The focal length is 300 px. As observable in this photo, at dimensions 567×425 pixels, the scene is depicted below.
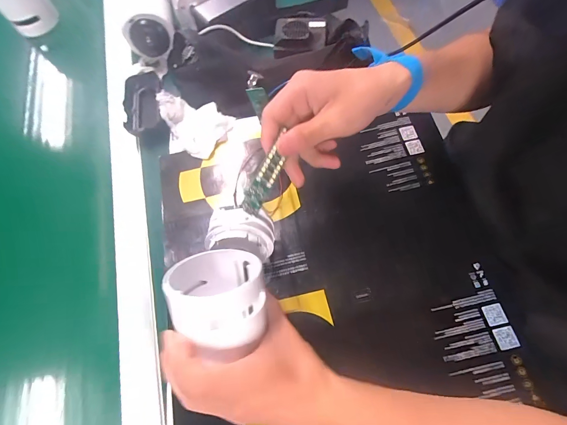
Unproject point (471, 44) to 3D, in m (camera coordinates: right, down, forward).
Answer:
(0.193, -0.172, 0.309)

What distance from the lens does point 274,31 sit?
484 millimetres

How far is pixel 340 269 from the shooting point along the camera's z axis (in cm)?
33.8

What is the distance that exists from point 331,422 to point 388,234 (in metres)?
0.20

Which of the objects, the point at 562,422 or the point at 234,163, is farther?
the point at 234,163

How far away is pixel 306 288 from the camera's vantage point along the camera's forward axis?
0.33m

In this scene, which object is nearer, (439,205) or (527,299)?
(527,299)

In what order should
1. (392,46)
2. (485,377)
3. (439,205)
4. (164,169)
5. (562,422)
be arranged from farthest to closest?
(392,46) → (164,169) → (439,205) → (485,377) → (562,422)

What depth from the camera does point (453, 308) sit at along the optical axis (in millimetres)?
311

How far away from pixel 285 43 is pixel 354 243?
0.31 metres

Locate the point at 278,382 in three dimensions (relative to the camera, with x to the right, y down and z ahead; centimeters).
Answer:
(-0.4, 12.6, 22.2)

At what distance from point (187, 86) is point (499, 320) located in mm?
473

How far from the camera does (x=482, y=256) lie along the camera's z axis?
0.33m

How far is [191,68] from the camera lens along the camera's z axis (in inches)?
15.98

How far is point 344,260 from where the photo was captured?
342mm

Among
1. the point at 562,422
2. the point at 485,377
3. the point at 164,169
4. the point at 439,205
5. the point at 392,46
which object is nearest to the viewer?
the point at 562,422

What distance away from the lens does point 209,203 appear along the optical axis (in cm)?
38.1

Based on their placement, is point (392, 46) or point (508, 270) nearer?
point (508, 270)

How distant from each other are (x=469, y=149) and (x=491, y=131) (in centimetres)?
2.8

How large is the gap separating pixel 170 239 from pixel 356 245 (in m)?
0.22

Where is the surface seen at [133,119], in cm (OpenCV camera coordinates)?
(-21.3, -13.1, 42.6)

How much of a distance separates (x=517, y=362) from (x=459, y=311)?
0.206 feet

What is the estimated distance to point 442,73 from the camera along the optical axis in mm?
285
